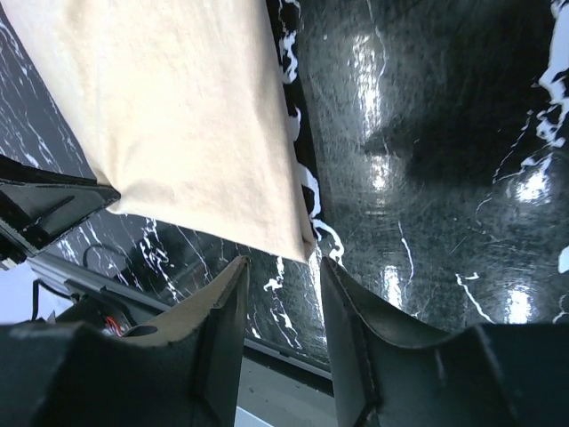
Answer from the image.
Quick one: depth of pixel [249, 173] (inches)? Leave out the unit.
8.2
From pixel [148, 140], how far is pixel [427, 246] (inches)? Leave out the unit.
8.0
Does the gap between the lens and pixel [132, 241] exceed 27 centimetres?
yes
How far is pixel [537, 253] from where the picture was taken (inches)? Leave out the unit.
5.8
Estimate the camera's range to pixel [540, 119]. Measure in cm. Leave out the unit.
12.3
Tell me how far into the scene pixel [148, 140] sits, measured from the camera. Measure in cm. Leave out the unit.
25.4
